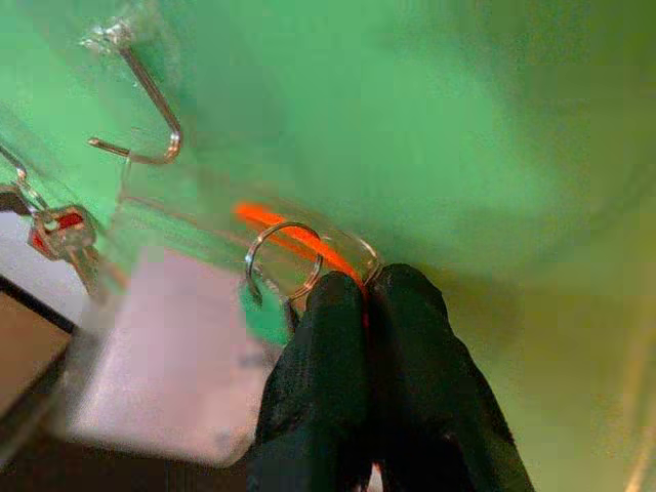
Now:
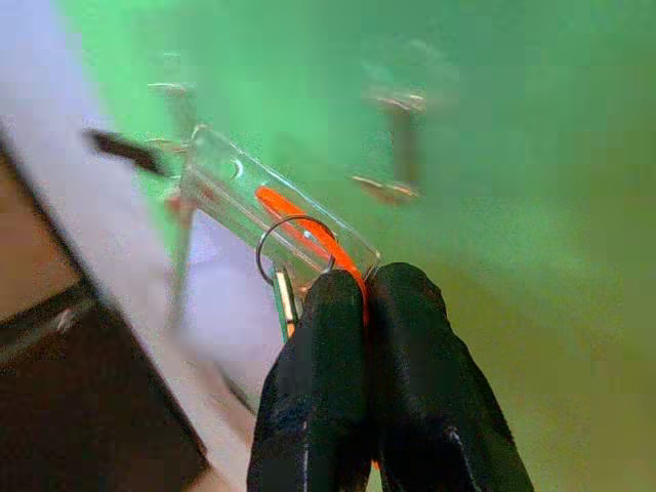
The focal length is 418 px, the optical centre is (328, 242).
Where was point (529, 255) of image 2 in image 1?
[324, 154]
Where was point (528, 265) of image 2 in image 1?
[331, 166]
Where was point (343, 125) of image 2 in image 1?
[103, 91]
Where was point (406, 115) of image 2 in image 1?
[133, 51]
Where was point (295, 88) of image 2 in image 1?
[44, 70]
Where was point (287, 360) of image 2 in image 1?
on the gripper
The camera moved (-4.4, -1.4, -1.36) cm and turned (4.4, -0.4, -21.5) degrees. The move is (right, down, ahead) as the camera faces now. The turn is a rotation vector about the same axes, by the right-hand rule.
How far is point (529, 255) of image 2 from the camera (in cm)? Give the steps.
In image 1: (324, 154)
Lens distortion: small
Without the rotation = (324, 154) rotated by (-4.4, 0.4, 21.5) degrees = (353, 191)
Parallax in x = 353 − 529 = -176 px
Pixels from centre = 353 − 328 = 25 px
Depth = (focal length × move right − pixels from centre × move ahead) ÷ parallax = (418 × (-4.4) − 25 × (-1.36)) ÷ (-176) = (-1839.2 − (-34)) ÷ (-176) = -1805.2 ÷ (-176) = 10.3 cm
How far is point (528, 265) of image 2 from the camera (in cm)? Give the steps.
In image 1: (331, 166)
Lens distortion: small
Without the rotation = (331, 166) rotated by (-4.4, 0.4, 21.5) degrees = (355, 205)
Parallax in x = 355 − 528 = -173 px
Pixels from centre = 355 − 328 = 27 px
Depth = (focal length × move right − pixels from centre × move ahead) ÷ parallax = (418 × (-4.4) − 27 × (-1.36)) ÷ (-173) = (-1839.2 − (-36.72)) ÷ (-173) = -1802.48 ÷ (-173) = 10.4 cm
